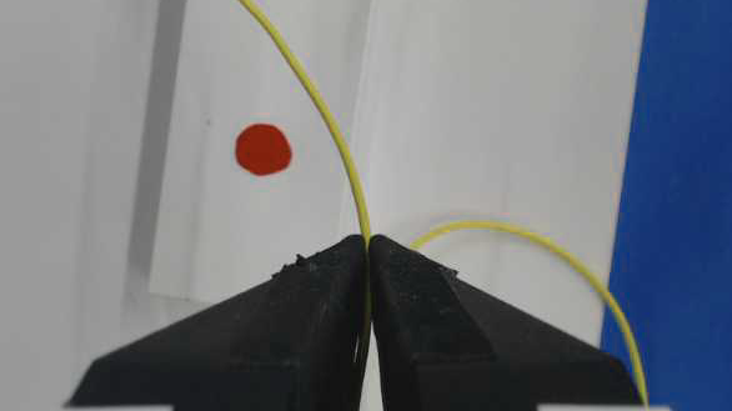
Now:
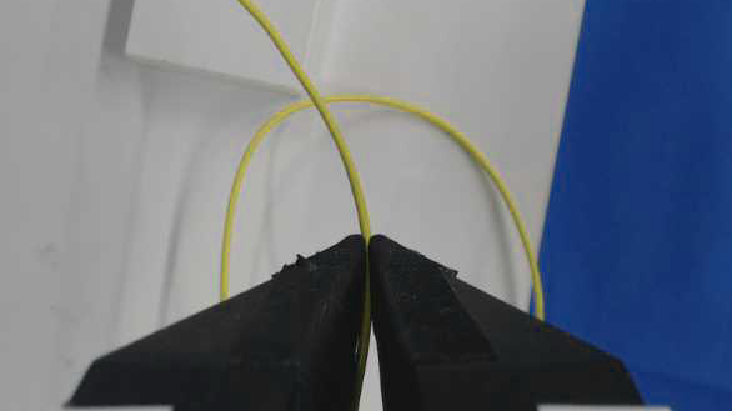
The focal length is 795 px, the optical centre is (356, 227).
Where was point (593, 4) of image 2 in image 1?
[636, 186]
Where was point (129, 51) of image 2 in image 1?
[152, 290]
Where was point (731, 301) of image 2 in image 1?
out of view
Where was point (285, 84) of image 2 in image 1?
hidden
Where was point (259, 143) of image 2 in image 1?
hidden
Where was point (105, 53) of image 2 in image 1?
[129, 277]
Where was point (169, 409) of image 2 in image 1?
on the gripper
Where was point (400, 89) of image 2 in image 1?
hidden
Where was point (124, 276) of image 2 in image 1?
out of view
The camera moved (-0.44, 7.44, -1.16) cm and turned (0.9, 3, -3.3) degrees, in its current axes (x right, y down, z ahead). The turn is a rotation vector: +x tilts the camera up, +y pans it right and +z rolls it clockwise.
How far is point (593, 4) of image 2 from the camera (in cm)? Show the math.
Same point in image 1: (636, 186)
Lens distortion: small
Corrected for the turn = (636, 186) rotated by (-0.9, -3, 3.3) degrees = (591, 214)
Shift in y = 214 - 4 = 210 px
Pixels from centre = 214 - 227 = -13 px
Depth = (focal length * move down - pixels from centre * move ahead) / shift = (795 * 7.44 - (-13) * (-1.16)) / 210 = (5914.8 - 15.08) / 210 = 5899.72 / 210 = 28.1 cm
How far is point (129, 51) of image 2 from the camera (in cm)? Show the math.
Same point in image 1: (152, 290)
Lens distortion: small
Corrected for the turn = (152, 290) rotated by (-0.9, -3, 3.3) degrees = (103, 290)
Shift in y = 290 - 51 = 239 px
Pixels from centre = 290 - 227 = 63 px
Depth = (focal length * move down - pixels from centre * move ahead) / shift = (795 * 7.44 - 63 * (-1.16)) / 239 = (5914.8 - (-73.08)) / 239 = 5987.88 / 239 = 25.1 cm
